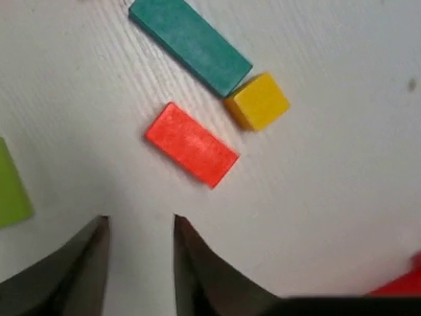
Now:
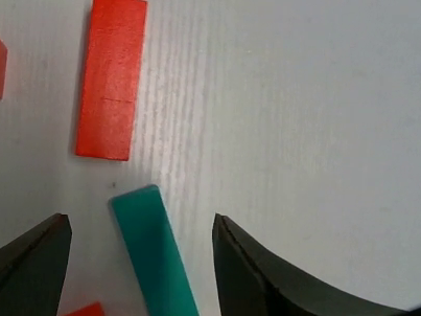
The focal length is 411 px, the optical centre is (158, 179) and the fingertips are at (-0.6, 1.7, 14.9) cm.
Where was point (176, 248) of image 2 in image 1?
[201, 19]
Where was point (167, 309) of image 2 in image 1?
[224, 76]
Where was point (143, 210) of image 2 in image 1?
[158, 4]
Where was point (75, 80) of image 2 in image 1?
out of view
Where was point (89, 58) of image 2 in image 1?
out of view
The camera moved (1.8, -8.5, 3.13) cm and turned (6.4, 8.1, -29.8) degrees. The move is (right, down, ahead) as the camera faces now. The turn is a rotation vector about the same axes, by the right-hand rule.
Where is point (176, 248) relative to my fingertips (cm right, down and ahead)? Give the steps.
Match in image 1: (201, 19)
Lens distortion: small
Without the rotation = (201, 19) rotated by (-6.4, -8.1, 29.8) degrees = (204, 96)
Shift in y = 96 - 248 = -152 px
Pixels from centre = 96 - 179 = -83 px
Depth = (focal length * move down - pixels from centre * move ahead) / shift = (411 * (-8.5) - (-83) * 3.13) / (-152) = (-3493.5 - (-259.79)) / (-152) = -3233.71 / (-152) = 21.3 cm
Right of the camera = (x - centre x) * depth / focal length = (176 - 158) * 21.3 / 411 = 0.9 cm
Down from the camera = (y - centre y) * depth / focal length = (248 - 179) * 21.3 / 411 = 3.6 cm
Offset = (right, down, depth) - fingertips = (0.9, 3.6, 21.3) - (-0.6, 1.7, 14.9) = (1.5, 1.9, 6.4) cm
Between the fingers? no
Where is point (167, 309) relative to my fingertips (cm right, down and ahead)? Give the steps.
Match in image 1: (224, 76)
Lens distortion: small
Without the rotation = (224, 76) rotated by (-6.4, -8.1, 29.8) degrees = (196, 153)
Shift in y = 153 - 309 = -156 px
Pixels from centre = 153 - 179 = -26 px
Depth = (focal length * move down - pixels from centre * move ahead) / shift = (411 * (-8.5) - (-26) * 3.13) / (-156) = (-3493.5 - (-81.38)) / (-156) = -3412.12 / (-156) = 21.9 cm
Right of the camera = (x - centre x) * depth / focal length = (167 - 158) * 21.9 / 411 = 0.5 cm
Down from the camera = (y - centre y) * depth / focal length = (309 - 179) * 21.9 / 411 = 6.9 cm
Offset = (right, down, depth) - fingertips = (0.5, 6.9, 21.9) - (-0.6, 1.7, 14.9) = (1.1, 5.2, 7.0) cm
Between the fingers? no
